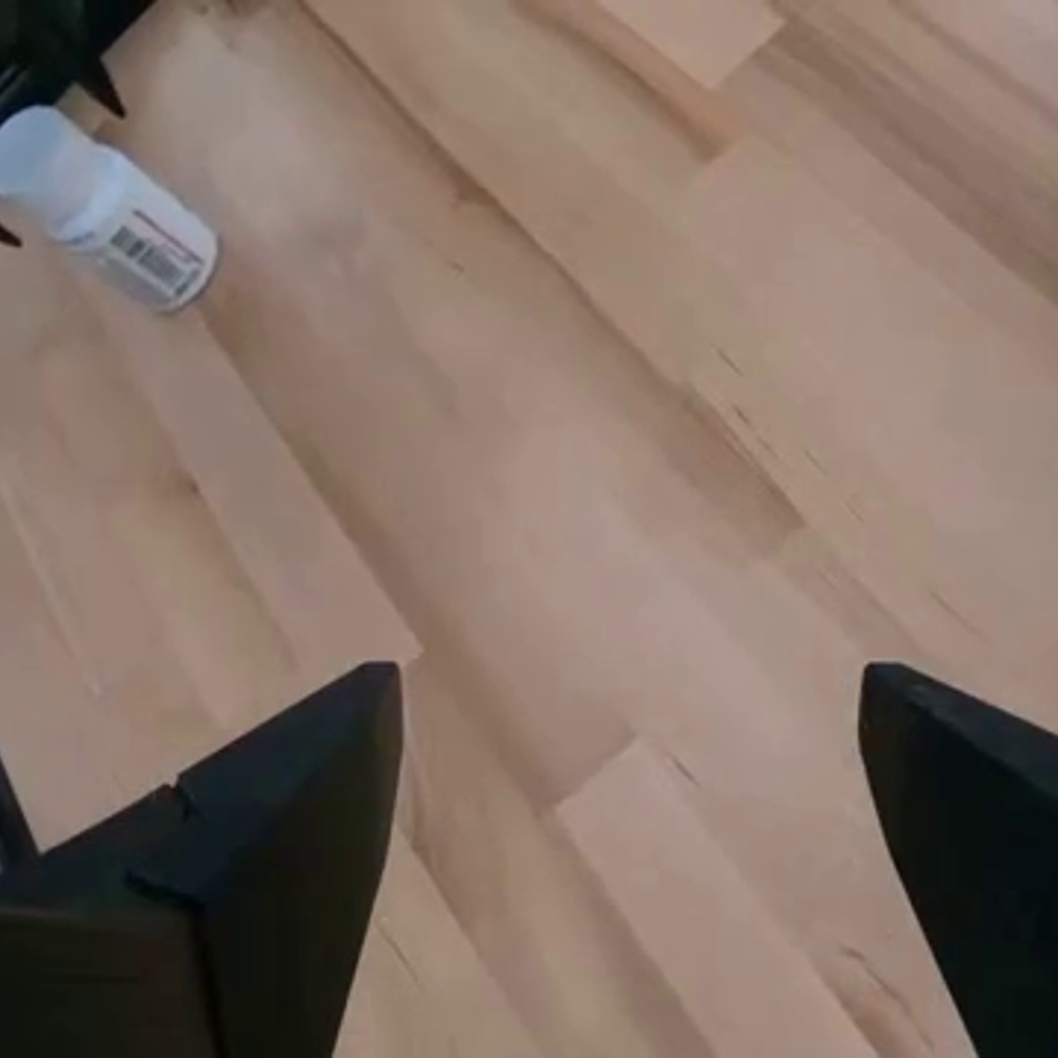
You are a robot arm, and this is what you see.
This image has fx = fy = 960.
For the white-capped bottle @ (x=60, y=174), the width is 4 cm.
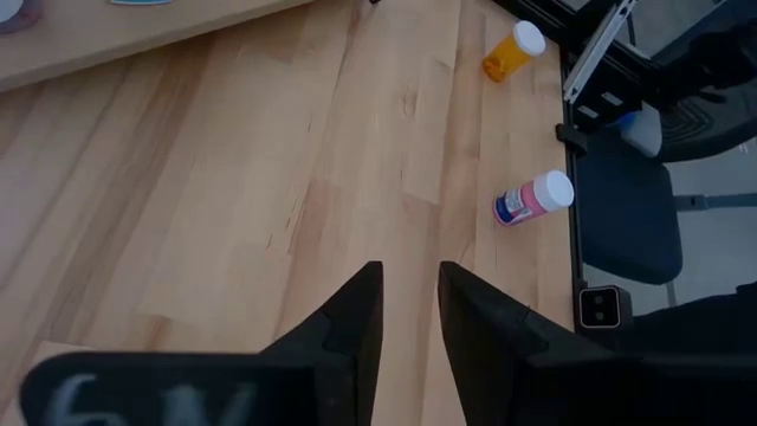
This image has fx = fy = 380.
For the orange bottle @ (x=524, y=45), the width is 4 cm.
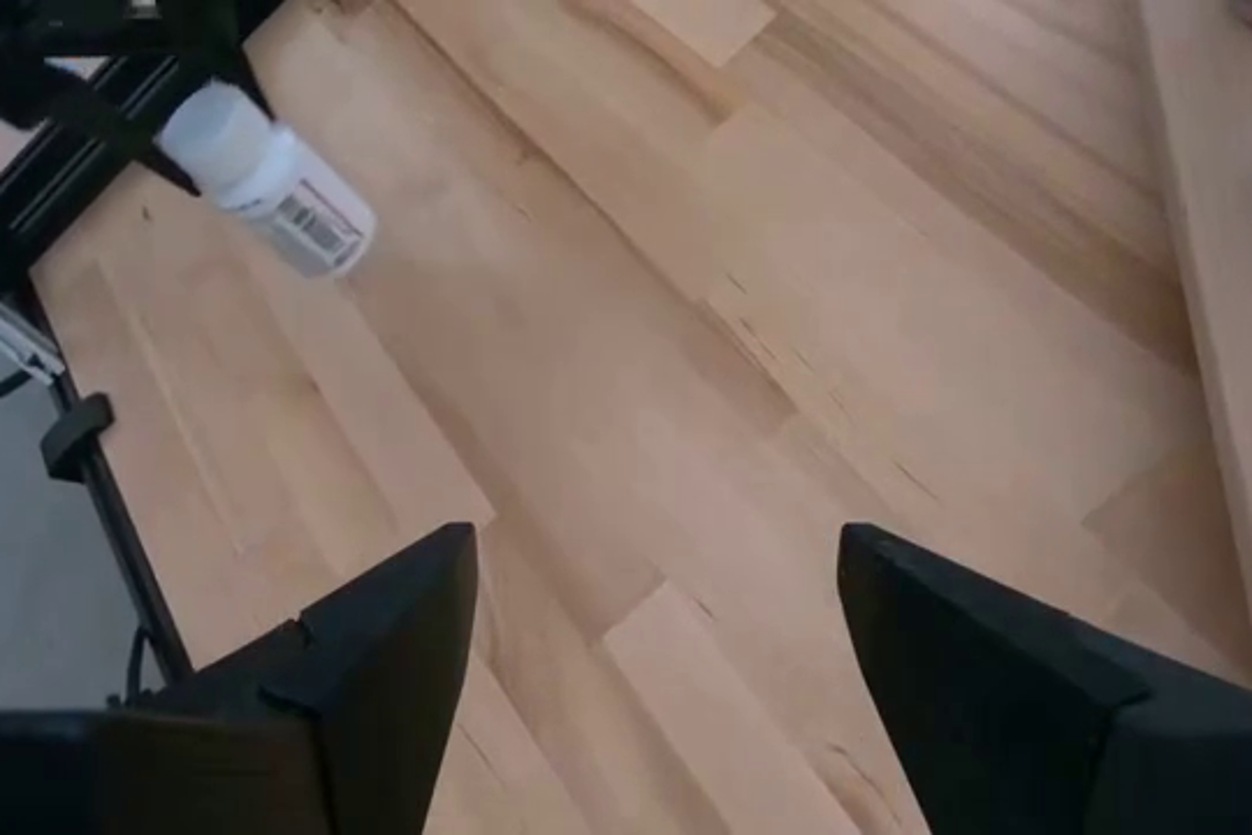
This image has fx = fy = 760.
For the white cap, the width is 4 cm.
